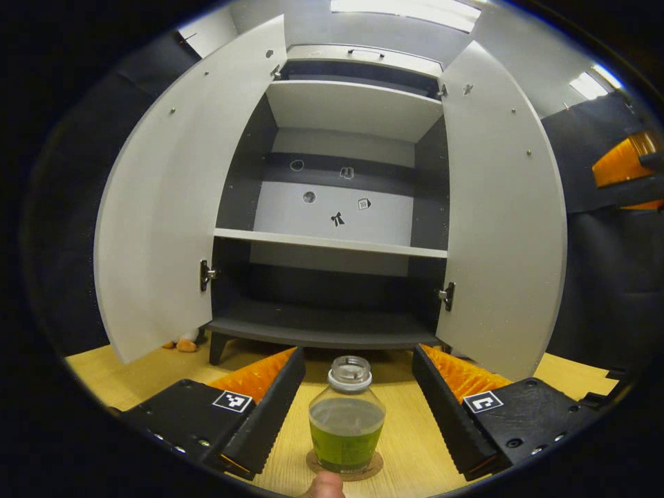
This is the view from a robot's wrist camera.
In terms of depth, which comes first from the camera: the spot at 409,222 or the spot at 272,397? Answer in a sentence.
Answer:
That would be the spot at 272,397.
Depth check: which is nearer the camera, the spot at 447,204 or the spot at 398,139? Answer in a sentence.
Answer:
The nearer one is the spot at 447,204.
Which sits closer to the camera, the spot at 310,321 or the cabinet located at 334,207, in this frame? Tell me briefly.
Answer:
Closer: the spot at 310,321
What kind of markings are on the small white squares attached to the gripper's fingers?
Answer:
They have black-and-white blocky patterns, like square coded tags.
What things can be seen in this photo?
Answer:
There is a cabinet with its doors open, a clear bottle with a green lower part, a round coaster, a fingertip, ceiling lights and black gripper fingers with orange parts.
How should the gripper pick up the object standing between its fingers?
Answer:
Close the fingers gently around its sides and keep it upright, since it may be open and could spill.
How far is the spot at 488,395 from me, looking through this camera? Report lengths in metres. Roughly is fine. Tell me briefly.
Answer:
Depth: 0.06 m.
